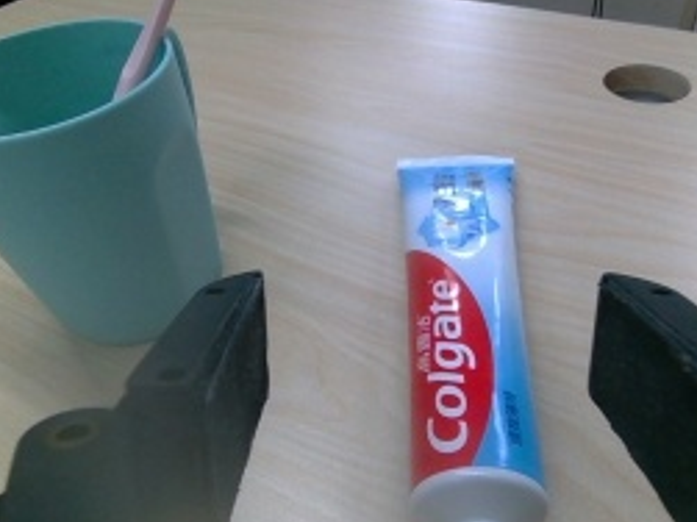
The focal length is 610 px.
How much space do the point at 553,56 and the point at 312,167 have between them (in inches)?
7.39

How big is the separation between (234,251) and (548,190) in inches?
6.02

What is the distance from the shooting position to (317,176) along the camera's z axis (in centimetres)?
31.8

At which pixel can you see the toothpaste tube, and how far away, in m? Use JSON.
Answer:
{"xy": [470, 348], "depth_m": 0.184}

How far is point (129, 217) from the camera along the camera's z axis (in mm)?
203

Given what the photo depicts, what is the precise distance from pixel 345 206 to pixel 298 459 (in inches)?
5.30

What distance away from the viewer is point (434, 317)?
0.656 ft

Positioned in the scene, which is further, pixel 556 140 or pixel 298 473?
pixel 556 140

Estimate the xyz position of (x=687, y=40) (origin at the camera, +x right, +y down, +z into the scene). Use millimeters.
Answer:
(225, -147, 392)

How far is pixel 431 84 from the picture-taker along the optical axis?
14.89 inches

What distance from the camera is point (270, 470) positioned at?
198 mm

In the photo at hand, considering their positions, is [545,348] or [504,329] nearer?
[504,329]

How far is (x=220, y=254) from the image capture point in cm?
28.0

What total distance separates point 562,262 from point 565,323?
0.035 meters

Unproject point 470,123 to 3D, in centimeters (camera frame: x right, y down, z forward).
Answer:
(7.0, -7.8, 34.2)

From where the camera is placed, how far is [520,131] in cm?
33.1

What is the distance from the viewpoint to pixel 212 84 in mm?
409

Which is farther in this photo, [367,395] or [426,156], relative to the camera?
[426,156]
